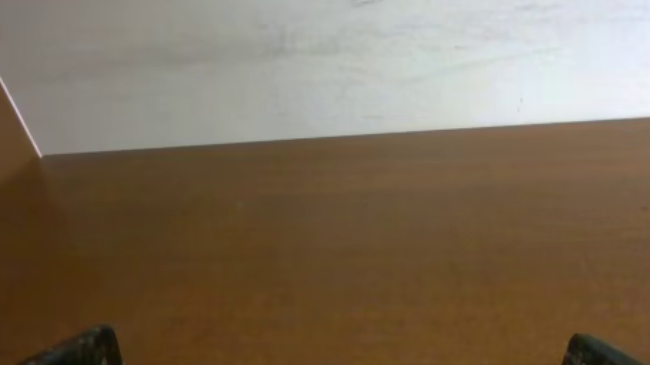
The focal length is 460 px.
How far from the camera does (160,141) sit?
2.272ft

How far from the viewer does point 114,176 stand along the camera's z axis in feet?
2.064

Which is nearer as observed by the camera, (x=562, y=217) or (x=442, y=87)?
(x=562, y=217)

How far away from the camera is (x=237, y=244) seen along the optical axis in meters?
0.449

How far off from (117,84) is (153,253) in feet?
1.011

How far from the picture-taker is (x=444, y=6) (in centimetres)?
54.2

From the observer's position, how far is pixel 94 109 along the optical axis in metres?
0.681

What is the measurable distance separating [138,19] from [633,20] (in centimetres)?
60.2

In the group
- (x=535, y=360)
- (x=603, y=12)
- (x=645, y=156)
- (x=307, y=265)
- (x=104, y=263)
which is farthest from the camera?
(x=603, y=12)

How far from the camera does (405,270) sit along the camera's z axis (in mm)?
379

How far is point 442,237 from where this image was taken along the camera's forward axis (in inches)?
16.17

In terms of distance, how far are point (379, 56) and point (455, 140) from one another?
143 millimetres

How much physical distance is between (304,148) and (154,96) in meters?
0.224

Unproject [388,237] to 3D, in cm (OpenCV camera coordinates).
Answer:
(5.9, 5.1, 42.3)

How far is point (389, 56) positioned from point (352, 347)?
0.383 m

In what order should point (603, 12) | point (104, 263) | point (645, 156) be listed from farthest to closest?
point (603, 12)
point (645, 156)
point (104, 263)

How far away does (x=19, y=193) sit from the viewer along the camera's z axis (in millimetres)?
625

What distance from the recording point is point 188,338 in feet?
1.148

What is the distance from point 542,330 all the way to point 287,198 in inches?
11.55

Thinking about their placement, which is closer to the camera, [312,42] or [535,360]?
[535,360]

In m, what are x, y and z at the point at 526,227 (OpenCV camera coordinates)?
(0.181, 0.040, 0.405)

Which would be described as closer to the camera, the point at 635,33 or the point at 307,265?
the point at 307,265

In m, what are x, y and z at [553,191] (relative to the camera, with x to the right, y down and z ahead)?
(0.229, 0.009, 0.449)
